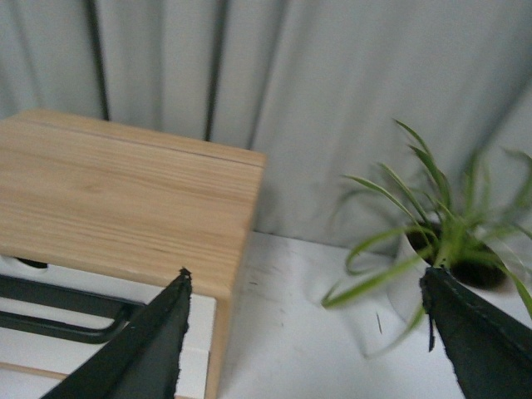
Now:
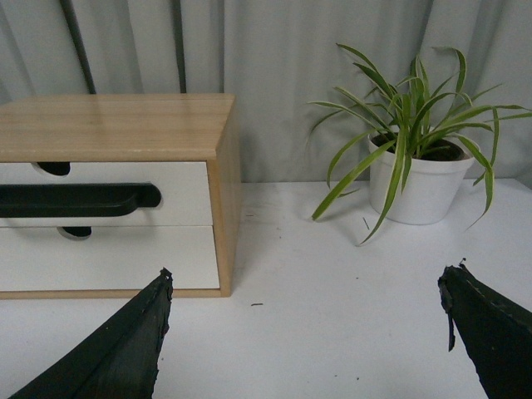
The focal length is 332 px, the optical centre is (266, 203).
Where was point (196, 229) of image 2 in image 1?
[189, 352]
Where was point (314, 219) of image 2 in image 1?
[323, 304]
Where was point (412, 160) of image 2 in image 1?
hidden
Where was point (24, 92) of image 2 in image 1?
[29, 96]
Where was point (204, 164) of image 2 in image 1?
[213, 301]
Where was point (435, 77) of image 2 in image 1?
[496, 178]
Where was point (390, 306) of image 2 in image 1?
out of view
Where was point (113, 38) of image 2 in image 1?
[139, 61]
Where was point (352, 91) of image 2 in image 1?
[398, 170]
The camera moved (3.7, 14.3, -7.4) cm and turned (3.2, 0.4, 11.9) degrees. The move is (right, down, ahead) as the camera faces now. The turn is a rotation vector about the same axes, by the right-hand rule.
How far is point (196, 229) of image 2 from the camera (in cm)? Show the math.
In image 1: (189, 352)
Lens distortion: small
Without the rotation = (189, 352) rotated by (-3.2, -0.4, -11.9) degrees = (220, 388)
Shift in y = 388 − 229 = 159 px
Pixels from centre = 388 − 203 = 185 px
Depth = (focal length × move down − pixels from centre × move ahead) / shift = (332 × 14.3 − 185 × (-7.4)) / 159 = (4747.6 − (-1369)) / 159 = 6116.6 / 159 = 38.5 cm
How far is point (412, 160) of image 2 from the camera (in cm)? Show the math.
In image 1: hidden, so can't triangulate
Depth ≈ 50.8 cm
